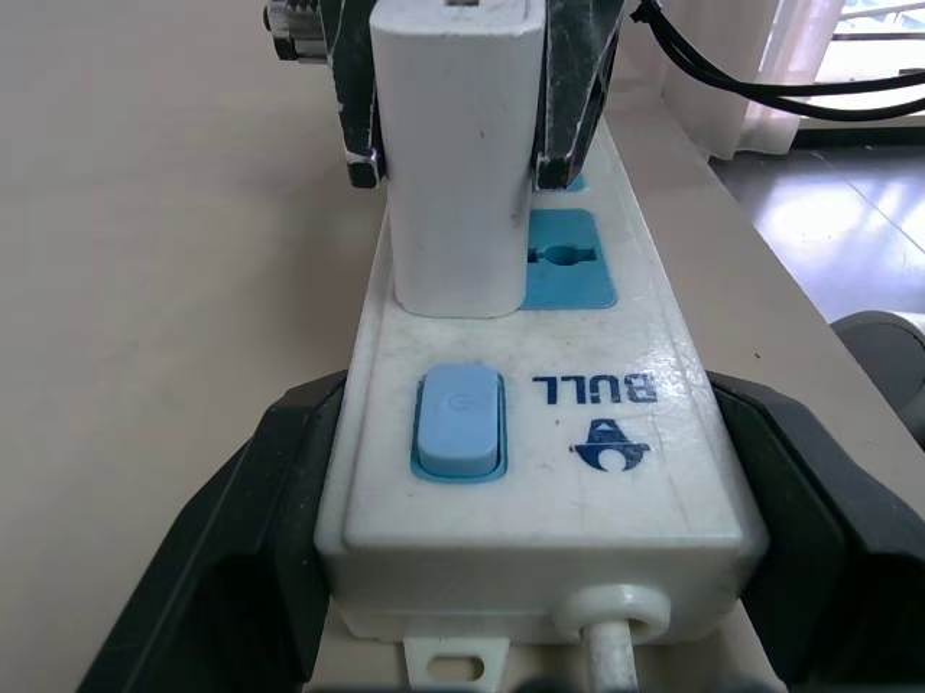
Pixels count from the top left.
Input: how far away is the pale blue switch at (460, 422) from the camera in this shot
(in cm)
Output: 7.8 cm
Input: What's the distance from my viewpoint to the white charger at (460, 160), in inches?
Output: 2.9 in
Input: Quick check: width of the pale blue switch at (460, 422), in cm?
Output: 1.2 cm
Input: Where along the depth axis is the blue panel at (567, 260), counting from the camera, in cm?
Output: 11.5 cm
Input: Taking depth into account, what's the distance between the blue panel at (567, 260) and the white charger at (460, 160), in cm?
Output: 4.6 cm
